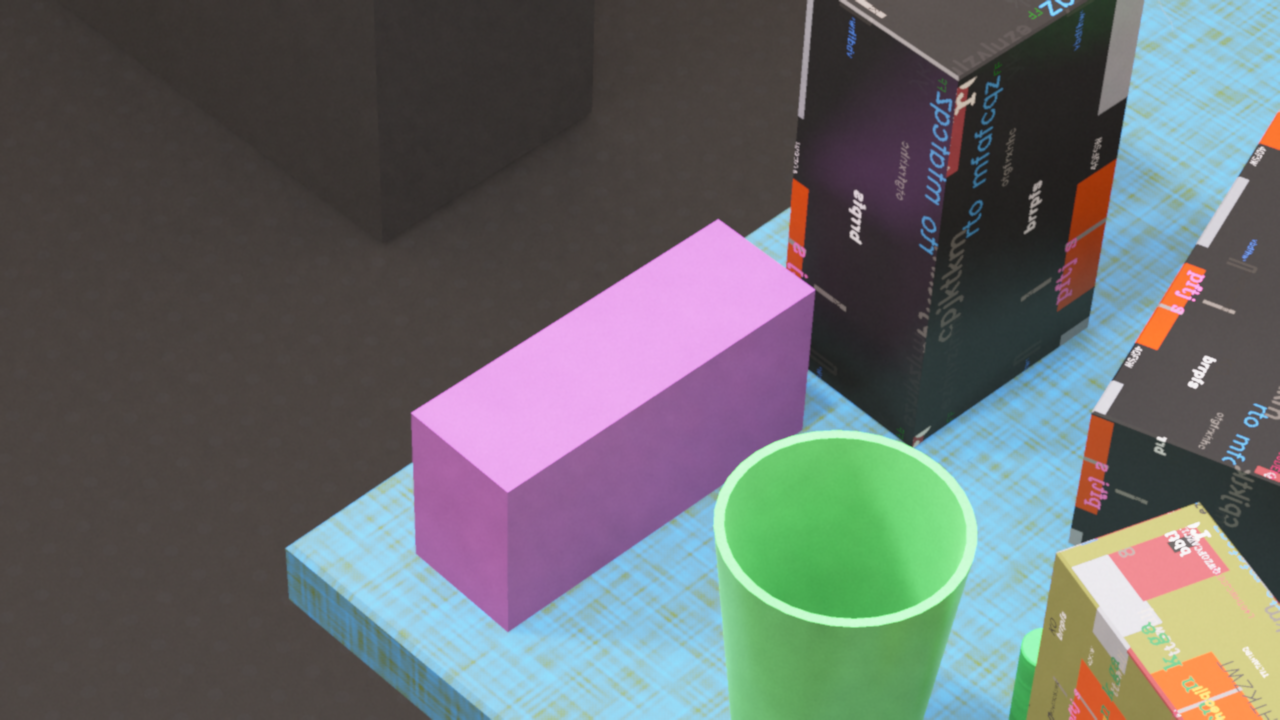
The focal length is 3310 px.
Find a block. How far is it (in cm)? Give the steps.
Location: (609, 422)
Opposite edges: (415, 552), (807, 284)
Size in the image = √((807 - 415)² + (552 - 284)²) = 475 px
Actual size ≈ 15.8 cm
Distance = focal length × actual size / size in the image = 3310 × 15.8 / 475 = 110.1 cm
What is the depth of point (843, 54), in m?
1.065
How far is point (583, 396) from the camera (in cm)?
106.4
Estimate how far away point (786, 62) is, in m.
2.497
